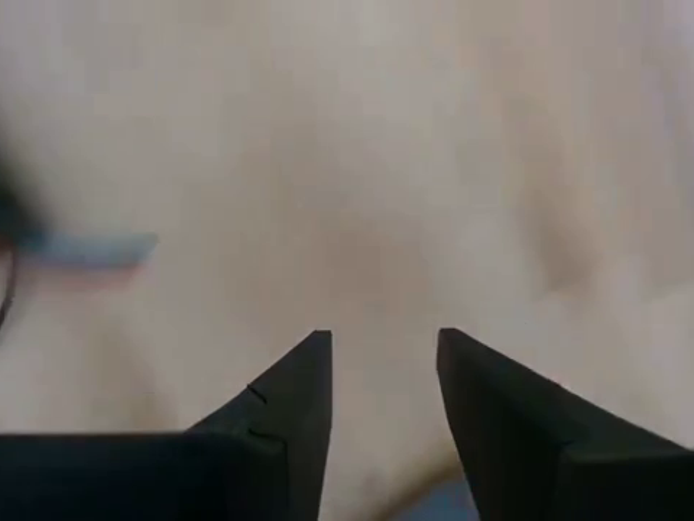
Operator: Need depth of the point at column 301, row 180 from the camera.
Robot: 0.151 m.
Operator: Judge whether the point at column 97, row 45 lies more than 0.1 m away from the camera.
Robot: Yes.
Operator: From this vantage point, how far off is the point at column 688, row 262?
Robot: 0.179 m.
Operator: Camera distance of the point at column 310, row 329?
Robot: 0.157 m.
